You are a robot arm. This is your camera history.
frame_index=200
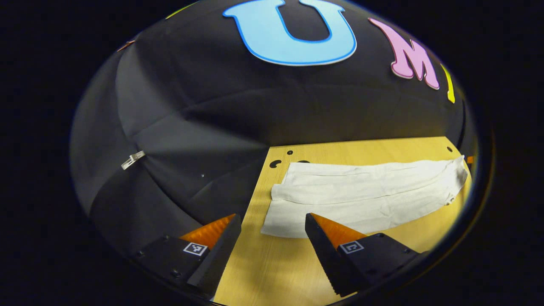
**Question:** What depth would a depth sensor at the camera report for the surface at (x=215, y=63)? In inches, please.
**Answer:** Maybe 10.3 in.

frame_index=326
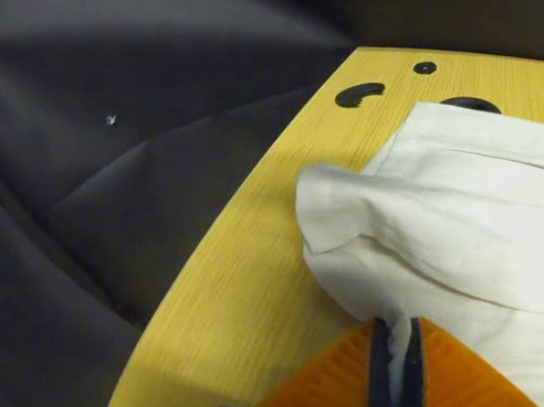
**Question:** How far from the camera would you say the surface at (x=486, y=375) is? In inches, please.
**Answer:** Maybe 3.2 in.

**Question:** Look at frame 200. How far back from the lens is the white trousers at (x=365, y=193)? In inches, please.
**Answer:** 11.3 in, roughly.

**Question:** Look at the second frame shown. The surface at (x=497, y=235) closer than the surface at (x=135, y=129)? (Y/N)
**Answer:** Y

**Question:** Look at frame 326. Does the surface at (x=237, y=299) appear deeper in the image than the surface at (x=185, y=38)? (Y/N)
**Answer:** N

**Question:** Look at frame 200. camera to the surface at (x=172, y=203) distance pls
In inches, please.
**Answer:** Roughly 15.6 in.

